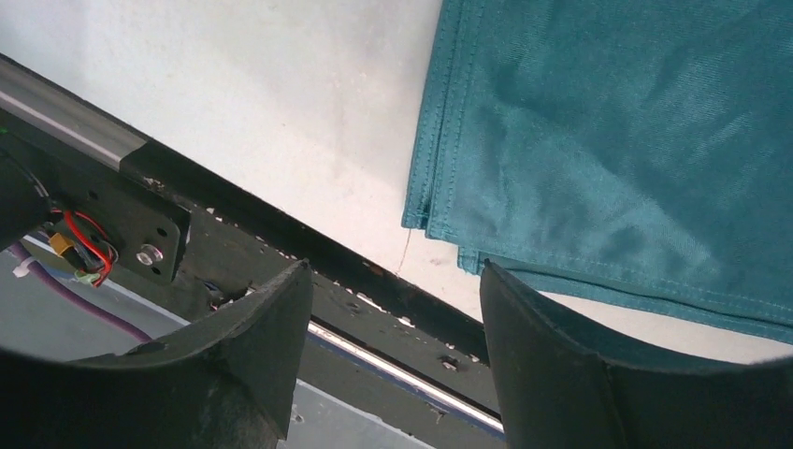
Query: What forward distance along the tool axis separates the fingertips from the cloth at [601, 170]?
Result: 1.2 inches
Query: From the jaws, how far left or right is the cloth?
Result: 3.1 inches right
